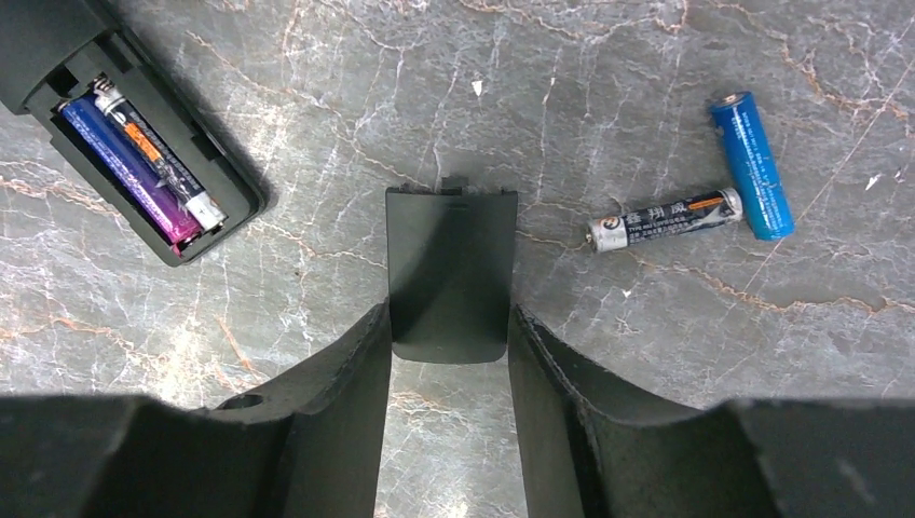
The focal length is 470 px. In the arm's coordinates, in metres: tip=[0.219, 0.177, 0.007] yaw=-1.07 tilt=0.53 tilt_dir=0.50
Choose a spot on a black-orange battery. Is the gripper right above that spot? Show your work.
Black-orange battery: at (713, 209)
Going straight down, the gripper lands at: (450, 313)
Error right in the picture ≈ 0.073 m
Error up in the picture ≈ 0.035 m
Picture right, in the arm's axes = (cos(yaw), sin(yaw)) = (cos(-1.07), sin(-1.07)) = (0.480, -0.877)
Picture up, in the arm's axes = (-sin(yaw), cos(yaw)) = (0.877, 0.480)
Move = error right * picture right + error up * picture up = 0.073 * (0.480, -0.877) + 0.035 * (0.877, 0.480) = (0.066, -0.047) m
Goal = tip + move = (0.219, 0.177) + (0.066, -0.047) = (0.285, 0.130) m
Distance to move = sqrt(0.066^2 + (-0.047)^2) = 0.081 m
Lined up (within 0.02 m)? 0.081 >= 0.02, so no
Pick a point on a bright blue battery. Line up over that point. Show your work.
Bright blue battery: at (735, 113)
Going straight down, the gripper lands at: (450, 313)
Error right in the picture ≈ 0.073 m
Error up in the picture ≈ 0.061 m
Picture right, in the arm's axes = (cos(yaw), sin(yaw)) = (cos(-1.07), sin(-1.07)) = (0.480, -0.877)
Picture up, in the arm's axes = (-sin(yaw), cos(yaw)) = (0.877, 0.480)
Move = error right * picture right + error up * picture up = 0.073 * (0.480, -0.877) + 0.061 * (0.877, 0.480) = (0.089, -0.035) m
Goal = tip + move = (0.219, 0.177) + (0.089, -0.035) = (0.308, 0.142) m
Distance to move = sqrt(0.089^2 + (-0.035)^2) = 0.096 m
Lined up before the move (within 0.02 m)? 0.096 >= 0.02, so no
